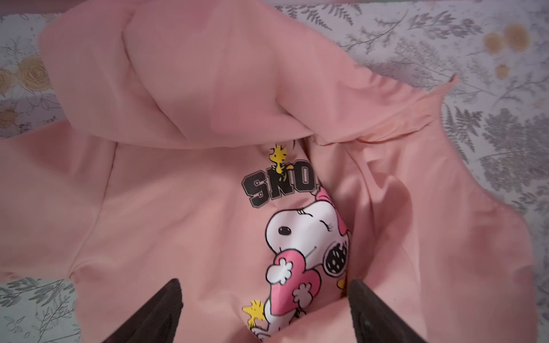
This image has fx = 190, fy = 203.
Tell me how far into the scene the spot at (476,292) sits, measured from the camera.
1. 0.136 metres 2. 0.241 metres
2
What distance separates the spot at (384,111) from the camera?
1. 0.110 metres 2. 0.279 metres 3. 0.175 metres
3
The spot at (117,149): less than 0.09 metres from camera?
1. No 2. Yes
1
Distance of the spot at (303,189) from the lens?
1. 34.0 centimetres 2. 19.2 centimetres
2
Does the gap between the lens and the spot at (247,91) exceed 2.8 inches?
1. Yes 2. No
1
